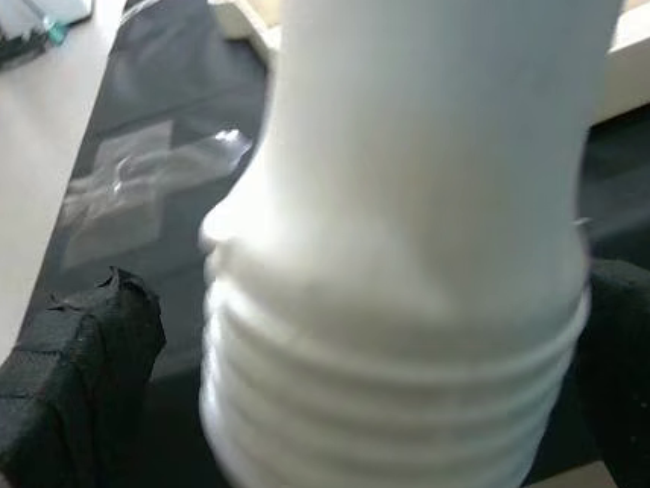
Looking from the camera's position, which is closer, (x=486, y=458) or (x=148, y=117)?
(x=486, y=458)

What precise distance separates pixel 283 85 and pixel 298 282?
0.021 meters

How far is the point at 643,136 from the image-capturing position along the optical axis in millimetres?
277

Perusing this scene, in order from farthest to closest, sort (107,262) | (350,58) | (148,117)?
(148,117), (107,262), (350,58)

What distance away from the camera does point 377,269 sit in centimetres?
6.2

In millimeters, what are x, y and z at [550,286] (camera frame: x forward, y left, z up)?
(71, -26, -5)

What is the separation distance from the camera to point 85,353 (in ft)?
0.242

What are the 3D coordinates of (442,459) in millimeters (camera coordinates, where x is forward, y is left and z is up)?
(72, -13, -25)

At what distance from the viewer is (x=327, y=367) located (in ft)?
0.216

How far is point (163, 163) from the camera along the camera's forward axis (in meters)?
0.392

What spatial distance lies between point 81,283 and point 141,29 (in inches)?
16.37

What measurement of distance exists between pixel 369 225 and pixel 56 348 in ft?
0.131

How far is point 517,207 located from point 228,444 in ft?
0.165

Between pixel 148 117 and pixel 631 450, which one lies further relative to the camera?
pixel 148 117

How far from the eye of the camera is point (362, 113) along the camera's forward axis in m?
0.060

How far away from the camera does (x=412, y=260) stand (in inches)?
2.44

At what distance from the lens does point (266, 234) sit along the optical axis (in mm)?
68
